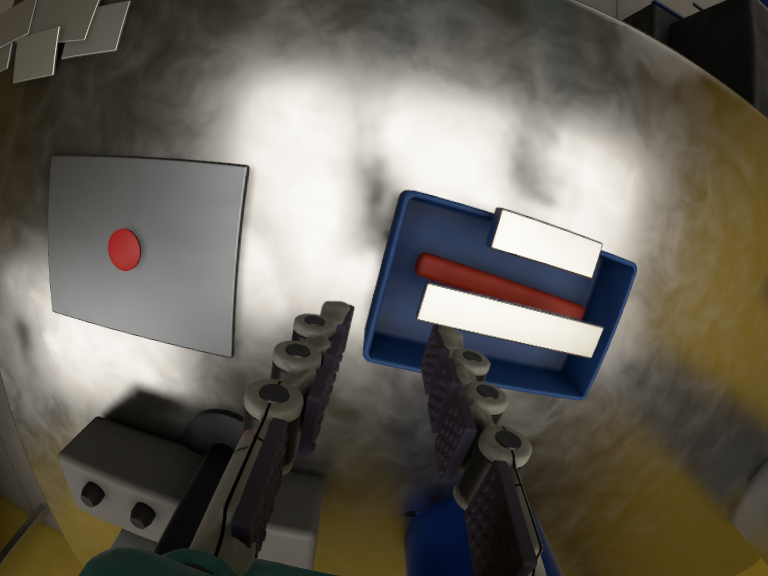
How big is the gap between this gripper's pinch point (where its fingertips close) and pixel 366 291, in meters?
0.204

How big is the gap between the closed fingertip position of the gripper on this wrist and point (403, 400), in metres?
0.250

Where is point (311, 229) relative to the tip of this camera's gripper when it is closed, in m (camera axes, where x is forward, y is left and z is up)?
(0.186, 0.066, 0.080)

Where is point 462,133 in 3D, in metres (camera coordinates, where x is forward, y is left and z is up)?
(0.313, -0.070, 0.137)

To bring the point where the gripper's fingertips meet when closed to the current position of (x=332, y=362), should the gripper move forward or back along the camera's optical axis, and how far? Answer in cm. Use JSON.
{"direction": "back", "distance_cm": 3.1}

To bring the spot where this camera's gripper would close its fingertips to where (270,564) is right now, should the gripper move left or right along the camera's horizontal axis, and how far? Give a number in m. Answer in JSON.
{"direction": "left", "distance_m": 0.016}

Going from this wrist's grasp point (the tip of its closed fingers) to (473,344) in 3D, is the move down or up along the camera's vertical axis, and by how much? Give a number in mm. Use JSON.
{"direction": "down", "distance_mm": 28}

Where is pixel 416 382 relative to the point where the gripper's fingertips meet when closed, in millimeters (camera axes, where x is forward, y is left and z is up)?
(228, -31, -68)

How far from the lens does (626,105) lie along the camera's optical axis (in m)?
0.303

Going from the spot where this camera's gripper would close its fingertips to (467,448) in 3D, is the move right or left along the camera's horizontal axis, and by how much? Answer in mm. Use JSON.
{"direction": "right", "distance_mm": 22}

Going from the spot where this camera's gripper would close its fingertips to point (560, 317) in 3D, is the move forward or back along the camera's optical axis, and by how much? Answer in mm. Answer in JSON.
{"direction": "forward", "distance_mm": 130}

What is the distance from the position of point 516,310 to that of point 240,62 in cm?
32.3

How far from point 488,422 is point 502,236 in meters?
0.176

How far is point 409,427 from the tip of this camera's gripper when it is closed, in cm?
27.3

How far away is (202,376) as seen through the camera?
37.1cm

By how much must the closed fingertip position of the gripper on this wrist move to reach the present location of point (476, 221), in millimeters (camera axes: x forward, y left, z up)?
(182, -81, 87)

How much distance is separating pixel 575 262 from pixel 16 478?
3.355 meters

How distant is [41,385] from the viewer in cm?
37.7

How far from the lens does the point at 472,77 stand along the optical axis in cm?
29.9

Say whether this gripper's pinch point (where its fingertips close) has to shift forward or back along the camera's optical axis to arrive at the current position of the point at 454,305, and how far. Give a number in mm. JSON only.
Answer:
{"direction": "forward", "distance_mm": 125}
